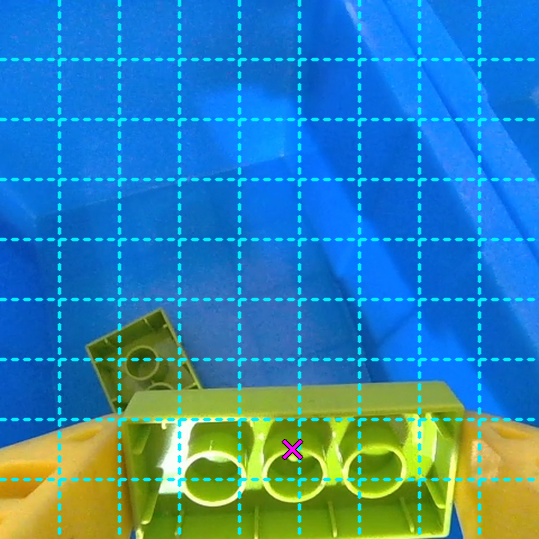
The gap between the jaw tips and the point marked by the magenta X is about 1.1 centimetres.
